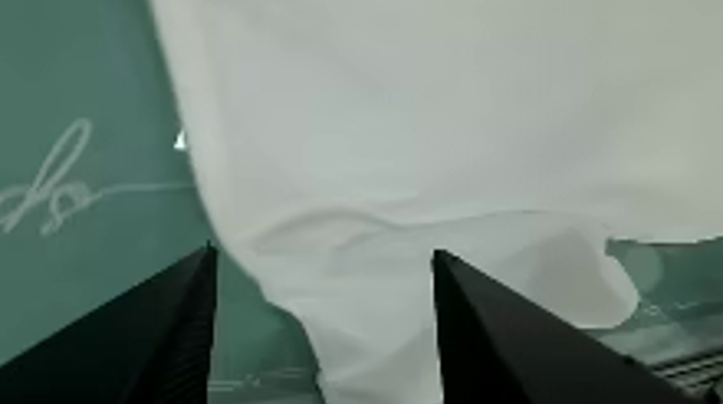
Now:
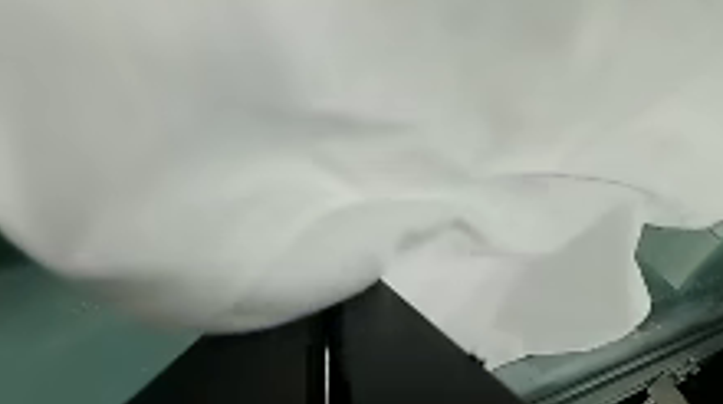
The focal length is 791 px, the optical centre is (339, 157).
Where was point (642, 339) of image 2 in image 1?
[699, 338]
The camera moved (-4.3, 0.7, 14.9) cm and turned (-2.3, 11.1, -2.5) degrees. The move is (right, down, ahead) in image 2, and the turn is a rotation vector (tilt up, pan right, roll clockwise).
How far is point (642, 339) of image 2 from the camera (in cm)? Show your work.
In image 1: (699, 338)
Lens distortion: small
With the camera's turn undone = (699, 338) rotated by (2.3, -11.1, 2.5) degrees = (518, 306)
Disparity in x = 518 − 642 = -124 px
Pixels from centre = 518 − 339 = 179 px
Depth = (focal length × move right − pixels from centre × move ahead) ÷ disparity = (791 × (-4.3) − 179 × 14.9) ÷ (-124) = (-3401.3 − 2667.1) ÷ (-124) = -6068.4 ÷ (-124) = 48.9 cm
